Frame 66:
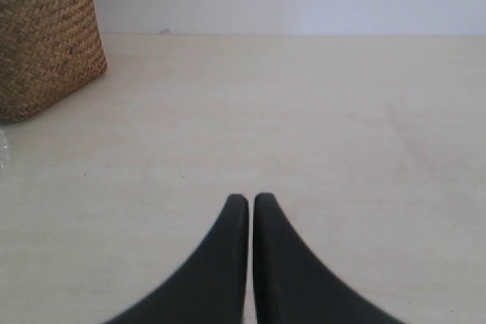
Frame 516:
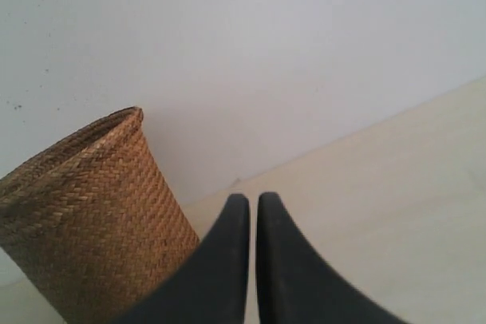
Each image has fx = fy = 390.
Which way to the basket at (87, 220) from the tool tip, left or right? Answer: left
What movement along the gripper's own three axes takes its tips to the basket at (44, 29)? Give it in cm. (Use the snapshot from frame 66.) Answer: left by 23.0, up by 0.7, forward by 35.2
